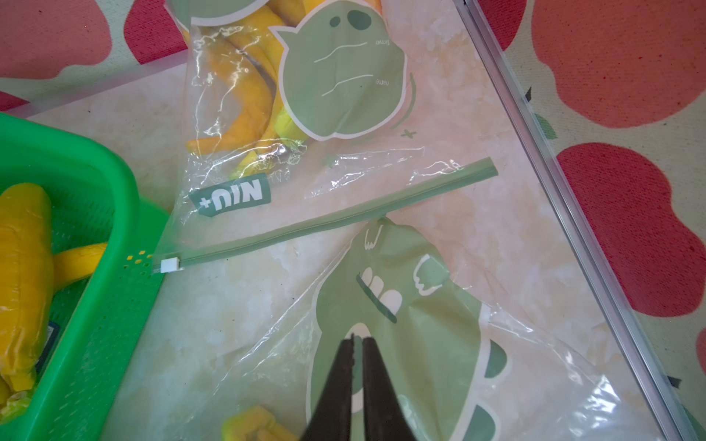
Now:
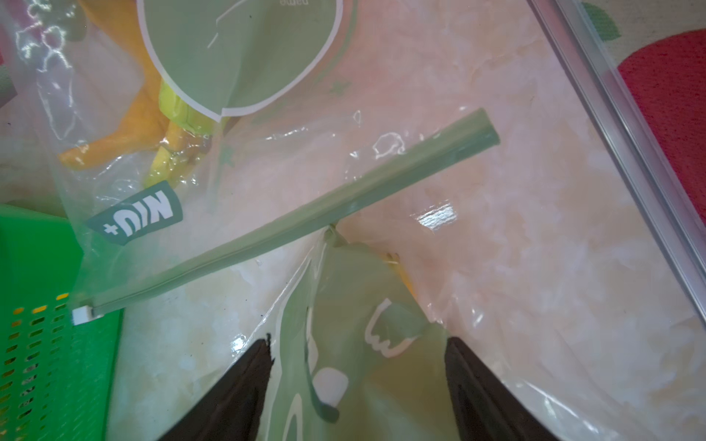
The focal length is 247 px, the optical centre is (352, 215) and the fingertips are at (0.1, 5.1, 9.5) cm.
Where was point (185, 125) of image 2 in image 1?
[285, 139]
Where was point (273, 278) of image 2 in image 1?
[308, 268]
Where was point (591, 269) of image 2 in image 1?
[542, 283]
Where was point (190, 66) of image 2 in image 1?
[306, 103]
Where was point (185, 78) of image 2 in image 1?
[300, 110]
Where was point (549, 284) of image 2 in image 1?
[515, 291]
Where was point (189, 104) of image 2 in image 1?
[298, 125]
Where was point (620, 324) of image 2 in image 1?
[560, 324]
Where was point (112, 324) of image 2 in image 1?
[153, 294]
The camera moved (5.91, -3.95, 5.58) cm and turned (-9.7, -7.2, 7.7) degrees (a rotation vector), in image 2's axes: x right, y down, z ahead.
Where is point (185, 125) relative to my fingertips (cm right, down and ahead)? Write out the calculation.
Match in image 1: (285, 139)
Lens distortion: small
Without the rotation = (285, 139) rotated by (9.7, 7.2, -7.7) degrees = (301, 102)
Shift in x = 301 - 185 = 116 px
Pixels from centre = 301 - 352 = -51 px
Depth = (focal length * move right - pixels from centre * move ahead) / shift = (247 * 5.91 - (-51) * 5.58) / 116 = (1459.77 - (-284.58)) / 116 = 1744.35 / 116 = 15.0 cm
Right of the camera ~ -10.2 cm
Down from the camera ~ -5.1 cm
Offset = (right, down, depth) - fingertips = (-10.2, -5.1, 15.0) - (0.1, 5.1, 9.5) = (-10.3, -10.2, 5.5) cm
Would closing now pinch that exact spot? no
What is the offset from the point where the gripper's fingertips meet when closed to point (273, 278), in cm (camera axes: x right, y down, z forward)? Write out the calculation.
Match in image 1: (308, 268)
Lens distortion: small
Without the rotation = (308, 268) rotated by (9.7, 7.2, -7.7) degrees = (345, 228)
Shift in x = 345 - 273 = 72 px
Pixels from centre = 345 - 352 = -7 px
Depth = (focal length * move right - pixels from centre * move ahead) / shift = (247 * 5.91 - (-7) * 5.58) / 72 = (1459.77 - (-39.06)) / 72 = 1498.83 / 72 = 20.8 cm
Right of the camera ~ -6.6 cm
Down from the camera ~ 5.0 cm
Offset = (right, down, depth) - fingertips = (-6.6, 5.0, 20.8) - (0.1, 5.1, 9.5) = (-6.7, -0.1, 11.3) cm
Would closing now pinch that exact spot? no
